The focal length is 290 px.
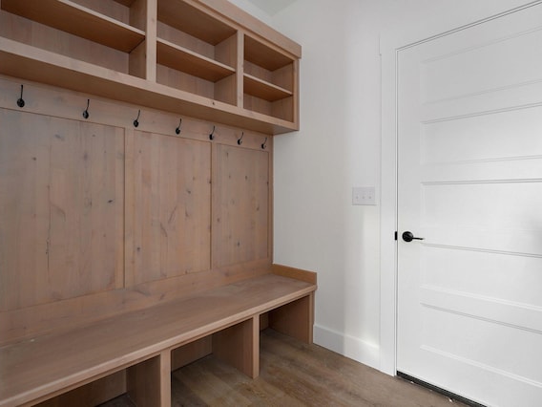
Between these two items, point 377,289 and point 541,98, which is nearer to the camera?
point 541,98

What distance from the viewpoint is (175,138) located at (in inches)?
77.6

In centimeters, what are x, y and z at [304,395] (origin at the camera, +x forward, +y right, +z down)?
(173, 20, 113)

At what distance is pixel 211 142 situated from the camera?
2191 millimetres

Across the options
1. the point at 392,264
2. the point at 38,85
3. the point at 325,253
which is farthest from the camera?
the point at 325,253

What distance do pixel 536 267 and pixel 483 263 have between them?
218 mm

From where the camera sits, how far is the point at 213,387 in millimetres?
1796

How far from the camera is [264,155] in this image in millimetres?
2630

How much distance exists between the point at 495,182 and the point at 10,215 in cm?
246

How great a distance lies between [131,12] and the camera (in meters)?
1.69

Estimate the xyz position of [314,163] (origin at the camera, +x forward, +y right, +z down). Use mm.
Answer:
(2380, 352, -322)

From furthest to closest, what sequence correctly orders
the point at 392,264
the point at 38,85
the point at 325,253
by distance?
the point at 325,253
the point at 392,264
the point at 38,85

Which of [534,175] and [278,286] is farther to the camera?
[278,286]

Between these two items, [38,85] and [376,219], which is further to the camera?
[376,219]

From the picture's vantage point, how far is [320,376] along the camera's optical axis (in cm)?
191

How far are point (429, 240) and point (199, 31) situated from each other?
6.67ft

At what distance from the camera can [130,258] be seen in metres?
1.76

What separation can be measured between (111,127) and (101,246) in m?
0.69

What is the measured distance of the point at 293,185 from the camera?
2.53 m

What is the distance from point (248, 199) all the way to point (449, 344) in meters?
1.70

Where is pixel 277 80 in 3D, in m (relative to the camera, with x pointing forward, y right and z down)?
(2.59, 0.05, -1.09)

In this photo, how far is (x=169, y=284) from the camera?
6.35 ft

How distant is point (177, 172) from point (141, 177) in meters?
0.24
